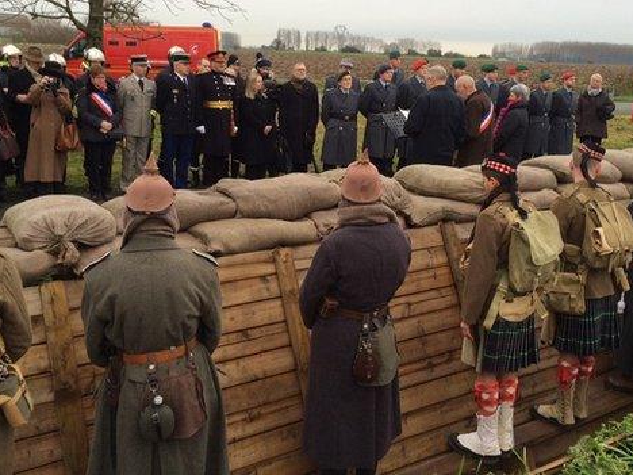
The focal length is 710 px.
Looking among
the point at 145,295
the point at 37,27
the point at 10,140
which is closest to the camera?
the point at 145,295

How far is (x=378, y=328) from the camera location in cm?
381

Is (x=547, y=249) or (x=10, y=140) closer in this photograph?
(x=547, y=249)

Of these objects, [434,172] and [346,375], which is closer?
[346,375]

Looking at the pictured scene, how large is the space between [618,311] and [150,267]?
3.45 m

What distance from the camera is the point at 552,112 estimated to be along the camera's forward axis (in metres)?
12.7

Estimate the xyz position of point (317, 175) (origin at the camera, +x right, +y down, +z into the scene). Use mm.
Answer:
(6, -489, 5587)

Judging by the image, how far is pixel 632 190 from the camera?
7.17 m

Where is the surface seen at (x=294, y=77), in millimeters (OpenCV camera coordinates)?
(-286, -2051, 9132)

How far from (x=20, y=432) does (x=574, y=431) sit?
3.67 meters

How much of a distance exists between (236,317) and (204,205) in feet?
2.64

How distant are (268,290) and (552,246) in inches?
68.5

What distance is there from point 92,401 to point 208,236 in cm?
119

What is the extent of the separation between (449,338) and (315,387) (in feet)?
4.97

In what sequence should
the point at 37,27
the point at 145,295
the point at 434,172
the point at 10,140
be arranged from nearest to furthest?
the point at 145,295, the point at 434,172, the point at 10,140, the point at 37,27

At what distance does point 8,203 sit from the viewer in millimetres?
7906

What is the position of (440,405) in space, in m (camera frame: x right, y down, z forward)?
(0.84, 1.14, 4.82)

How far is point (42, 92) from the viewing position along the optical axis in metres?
7.71

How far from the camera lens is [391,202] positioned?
5.22m

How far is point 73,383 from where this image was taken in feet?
12.1

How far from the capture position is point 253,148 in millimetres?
8860

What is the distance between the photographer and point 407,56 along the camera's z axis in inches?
2232

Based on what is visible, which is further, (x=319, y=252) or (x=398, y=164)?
(x=398, y=164)
